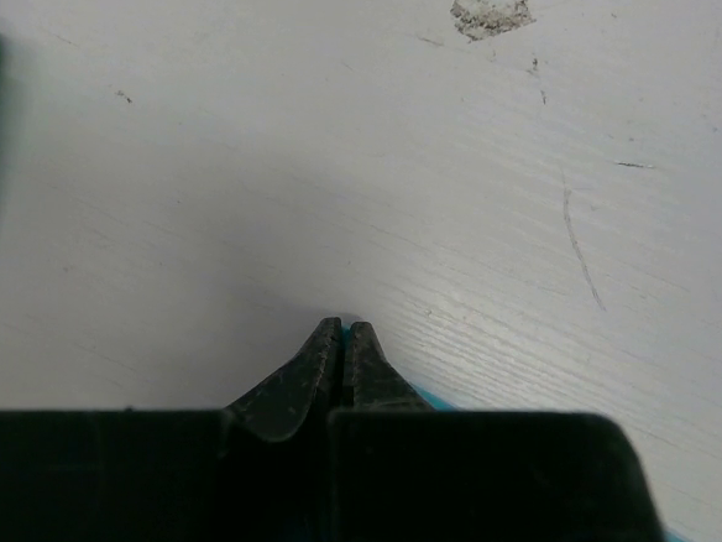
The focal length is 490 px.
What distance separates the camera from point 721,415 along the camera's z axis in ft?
0.498

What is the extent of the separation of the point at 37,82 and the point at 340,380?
133 millimetres

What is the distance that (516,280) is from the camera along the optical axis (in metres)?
0.153

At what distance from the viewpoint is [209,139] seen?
0.153 meters

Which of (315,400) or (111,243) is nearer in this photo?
(315,400)

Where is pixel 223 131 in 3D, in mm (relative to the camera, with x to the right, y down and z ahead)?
(-43, -44, 153)

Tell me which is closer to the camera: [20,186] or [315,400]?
[315,400]

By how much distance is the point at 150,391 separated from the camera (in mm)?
149

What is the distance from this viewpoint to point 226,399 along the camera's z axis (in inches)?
5.88

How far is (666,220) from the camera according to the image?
15.5 cm

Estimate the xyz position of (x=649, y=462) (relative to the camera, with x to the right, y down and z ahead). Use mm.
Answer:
(92, 61, 151)

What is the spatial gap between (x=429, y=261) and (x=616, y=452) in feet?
0.397

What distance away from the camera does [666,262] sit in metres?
0.154

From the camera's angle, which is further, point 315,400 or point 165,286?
point 165,286

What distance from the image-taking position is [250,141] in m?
0.153

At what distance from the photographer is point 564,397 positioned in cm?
15.1

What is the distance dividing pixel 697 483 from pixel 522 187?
109mm

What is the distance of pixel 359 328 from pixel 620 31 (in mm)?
129

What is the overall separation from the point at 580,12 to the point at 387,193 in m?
0.087

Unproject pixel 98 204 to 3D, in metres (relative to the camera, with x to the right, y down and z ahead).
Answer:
(-0.082, -0.021, 0.152)

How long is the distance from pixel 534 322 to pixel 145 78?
0.476ft
